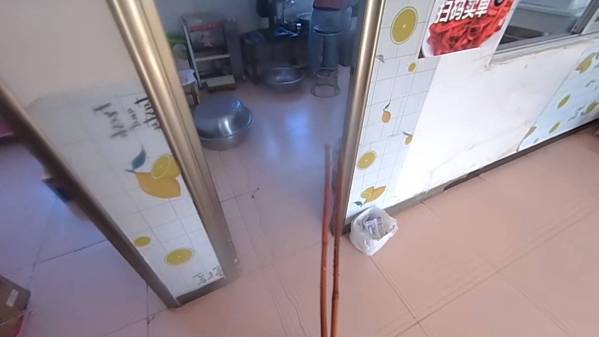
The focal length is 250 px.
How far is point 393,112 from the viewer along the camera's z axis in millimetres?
1101

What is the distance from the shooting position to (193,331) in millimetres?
1257

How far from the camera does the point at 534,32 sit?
1551mm

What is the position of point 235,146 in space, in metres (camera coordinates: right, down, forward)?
(-0.573, -0.196, 2.275)

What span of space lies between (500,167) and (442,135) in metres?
1.09

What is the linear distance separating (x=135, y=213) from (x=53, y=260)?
48.53 inches

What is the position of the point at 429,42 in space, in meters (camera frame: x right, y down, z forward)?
(0.482, -0.468, 0.941)

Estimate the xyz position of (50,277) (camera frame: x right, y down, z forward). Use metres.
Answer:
(-1.469, 0.645, 1.491)

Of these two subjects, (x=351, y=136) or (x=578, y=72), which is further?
(x=578, y=72)

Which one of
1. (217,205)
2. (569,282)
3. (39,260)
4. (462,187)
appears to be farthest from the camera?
(462,187)

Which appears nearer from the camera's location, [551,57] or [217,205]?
[217,205]

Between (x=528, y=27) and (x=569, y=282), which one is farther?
(x=528, y=27)

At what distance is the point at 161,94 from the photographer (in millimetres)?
653

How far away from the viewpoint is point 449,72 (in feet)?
3.82

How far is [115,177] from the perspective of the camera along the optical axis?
2.496 feet

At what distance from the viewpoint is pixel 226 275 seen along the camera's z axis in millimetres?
1359

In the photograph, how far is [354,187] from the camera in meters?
1.33

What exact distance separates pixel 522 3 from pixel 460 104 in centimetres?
93.7

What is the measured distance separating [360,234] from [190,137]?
3.417 feet

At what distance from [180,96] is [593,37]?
85.32 inches

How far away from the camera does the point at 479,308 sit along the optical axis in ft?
4.44

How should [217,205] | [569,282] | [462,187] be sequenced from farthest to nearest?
[462,187], [569,282], [217,205]

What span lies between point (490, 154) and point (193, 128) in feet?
6.74
